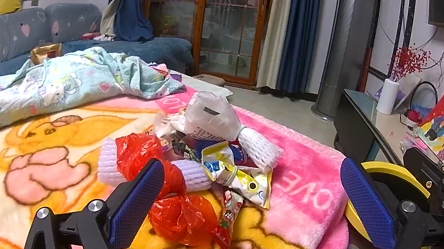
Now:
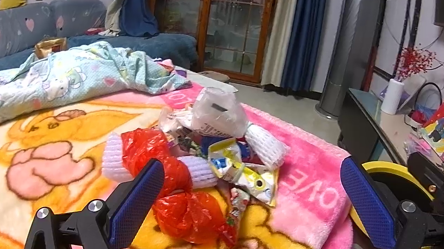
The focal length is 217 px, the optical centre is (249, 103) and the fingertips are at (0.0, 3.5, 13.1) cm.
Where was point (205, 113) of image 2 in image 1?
[197, 117]
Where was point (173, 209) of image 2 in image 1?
[167, 212]
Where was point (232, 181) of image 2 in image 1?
[225, 184]
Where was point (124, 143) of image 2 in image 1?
[118, 148]
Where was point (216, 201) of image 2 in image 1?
[210, 203]
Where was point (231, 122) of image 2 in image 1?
[224, 125]
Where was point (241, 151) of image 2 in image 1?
[234, 154]
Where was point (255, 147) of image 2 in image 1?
[248, 150]
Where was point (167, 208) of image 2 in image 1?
[162, 211]
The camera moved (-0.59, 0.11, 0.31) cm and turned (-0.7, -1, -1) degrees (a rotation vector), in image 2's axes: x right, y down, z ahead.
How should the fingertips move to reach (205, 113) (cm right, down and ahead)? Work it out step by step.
In image 1: (197, 117)
Lens distortion: small
With the camera's turn undone = (197, 117) rotated by (0.7, 1, 1) degrees = (201, 113)
Disparity in x = 201 − 205 = -4 px, too small to triangulate
Depth by eye ≈ 24.7 cm
Right of the camera ≈ -5.2 cm
Down from the camera ≈ 1.2 cm
From the fingertips = (right, down, depth) − fingertips = (-5.2, 1.2, 24.7) − (0.0, 3.5, 13.1) = (-5.2, -2.3, 11.6) cm
Between the fingers? no
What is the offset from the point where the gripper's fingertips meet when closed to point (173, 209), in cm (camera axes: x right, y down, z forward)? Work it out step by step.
In image 1: (167, 212)
Lens distortion: too large to triangulate
Depth by eye ≈ 17.9 cm
Right of the camera ≈ -7.2 cm
Down from the camera ≈ 10.1 cm
From the fingertips = (right, down, depth) − fingertips = (-7.2, 10.1, 17.9) − (0.0, 3.5, 13.1) = (-7.2, 6.6, 4.8) cm
Between the fingers? no
